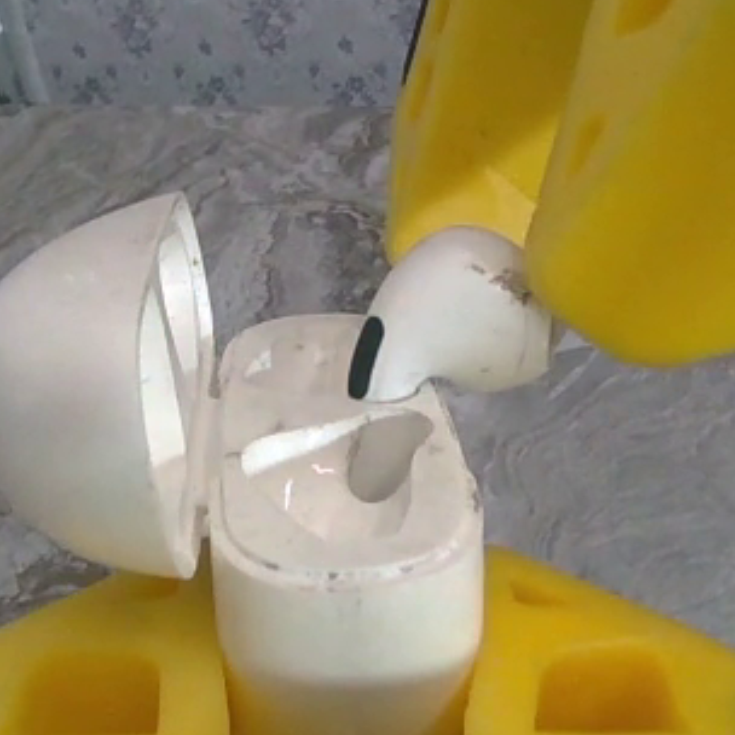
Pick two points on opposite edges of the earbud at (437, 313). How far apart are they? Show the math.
Real size: about 1.3 cm
Edges: (369, 320), (537, 303)
Size in the image = sqrt((537 - 369)^2 + (320 - 303)^2) = 169 px
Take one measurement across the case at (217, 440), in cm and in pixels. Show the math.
Real size: about 4.1 cm
Edges: (37, 251), (460, 696)
Size in the image = sqrt((460 - 37)^2 + (696 - 251)^2) = 614 px
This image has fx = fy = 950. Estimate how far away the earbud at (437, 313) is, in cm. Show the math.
Depth = focal length * real size / size in the image = 950 * 1.3 / 169 = 7.3 cm
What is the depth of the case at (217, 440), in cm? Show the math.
Depth = focal length * real size / size in the image = 950 * 4.1 / 614 = 6.3 cm
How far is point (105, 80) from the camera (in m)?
0.780
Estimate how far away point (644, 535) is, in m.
0.297
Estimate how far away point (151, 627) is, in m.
0.068
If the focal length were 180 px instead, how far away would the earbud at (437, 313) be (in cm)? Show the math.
Depth = focal length * real size / size in the image = 180 * 1.3 / 169 = 1.4 cm
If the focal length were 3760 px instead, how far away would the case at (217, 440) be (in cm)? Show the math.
Depth = focal length * real size / size in the image = 3760 * 4.1 / 614 = 25.1 cm
